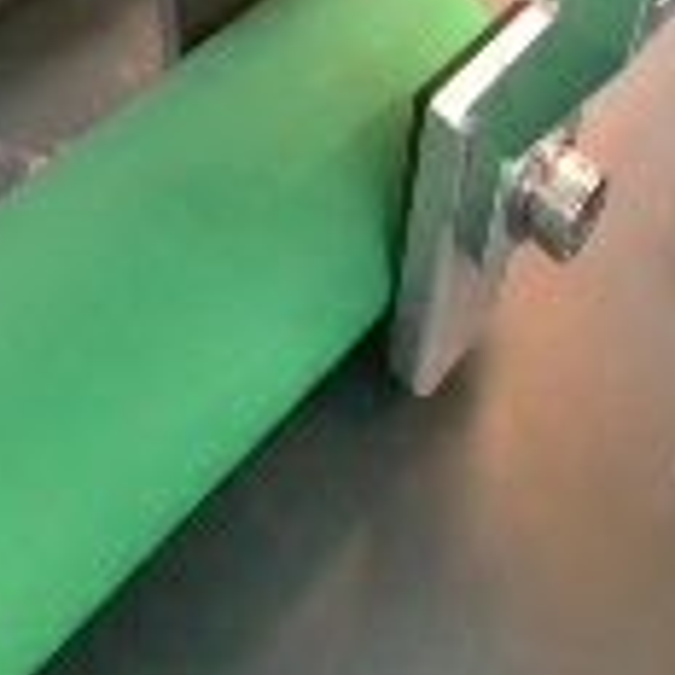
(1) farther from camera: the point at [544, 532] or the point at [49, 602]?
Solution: the point at [544, 532]
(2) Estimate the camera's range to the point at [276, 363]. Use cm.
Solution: 13.0 cm
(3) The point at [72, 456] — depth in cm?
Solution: 11.1 cm
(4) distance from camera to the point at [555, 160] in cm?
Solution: 12.6 cm
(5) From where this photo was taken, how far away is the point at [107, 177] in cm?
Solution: 12.5 cm
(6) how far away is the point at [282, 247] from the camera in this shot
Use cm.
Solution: 12.9 cm
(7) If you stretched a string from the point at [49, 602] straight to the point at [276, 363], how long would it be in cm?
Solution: 4.0 cm
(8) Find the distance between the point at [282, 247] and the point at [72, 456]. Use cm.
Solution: 3.7 cm
